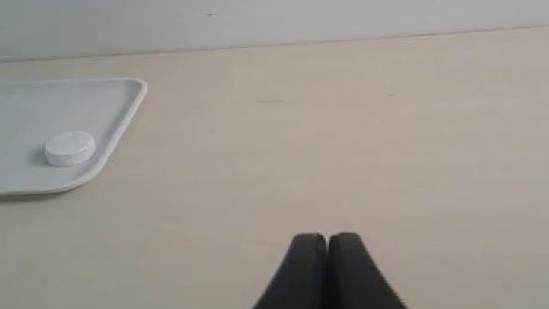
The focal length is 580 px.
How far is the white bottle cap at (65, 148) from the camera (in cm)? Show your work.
Physical span ≈ 4.1 cm
Opposite edges: (45, 148), (94, 148)
Span in pixels = 94 − 45 = 49 px
Depth = focal length × physical span ÷ span in pixels = 580 × 4.1 ÷ 49 = 48.5 cm
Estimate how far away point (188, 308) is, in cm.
36.5
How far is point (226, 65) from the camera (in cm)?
67.1
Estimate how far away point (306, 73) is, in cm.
64.2
